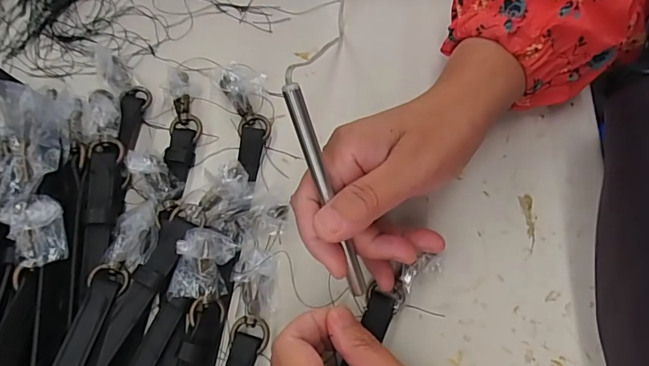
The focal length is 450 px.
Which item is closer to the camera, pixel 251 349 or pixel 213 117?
pixel 251 349

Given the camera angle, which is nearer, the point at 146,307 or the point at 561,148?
the point at 146,307

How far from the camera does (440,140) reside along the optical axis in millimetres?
237

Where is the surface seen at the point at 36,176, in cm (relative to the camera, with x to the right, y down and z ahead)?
(-17.9, -0.4, 28.2)

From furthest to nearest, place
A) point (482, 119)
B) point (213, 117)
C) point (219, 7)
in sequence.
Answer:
1. point (219, 7)
2. point (213, 117)
3. point (482, 119)

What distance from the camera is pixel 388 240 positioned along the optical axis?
9.83 inches

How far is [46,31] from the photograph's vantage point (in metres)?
0.36

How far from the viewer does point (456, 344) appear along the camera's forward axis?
26.8 centimetres

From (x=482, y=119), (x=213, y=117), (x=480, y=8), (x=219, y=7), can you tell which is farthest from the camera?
(x=219, y=7)

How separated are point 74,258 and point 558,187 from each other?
308 millimetres

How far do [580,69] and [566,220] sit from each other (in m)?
0.10

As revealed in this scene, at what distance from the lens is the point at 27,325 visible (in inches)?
9.99

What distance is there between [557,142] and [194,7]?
0.29 m

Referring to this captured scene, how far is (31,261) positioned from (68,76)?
6.23 inches

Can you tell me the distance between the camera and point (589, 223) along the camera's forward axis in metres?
0.29

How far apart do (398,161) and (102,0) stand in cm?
29.3

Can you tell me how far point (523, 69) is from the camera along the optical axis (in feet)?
0.88

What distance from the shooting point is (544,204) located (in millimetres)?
297

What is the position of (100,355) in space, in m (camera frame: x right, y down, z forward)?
(-0.125, 0.097, 0.255)

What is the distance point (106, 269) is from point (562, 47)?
30.6 cm

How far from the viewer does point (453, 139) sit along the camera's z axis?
23.9 cm

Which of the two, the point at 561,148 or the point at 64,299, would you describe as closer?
the point at 64,299

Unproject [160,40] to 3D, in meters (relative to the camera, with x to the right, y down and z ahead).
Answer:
(-0.130, -0.113, 0.361)
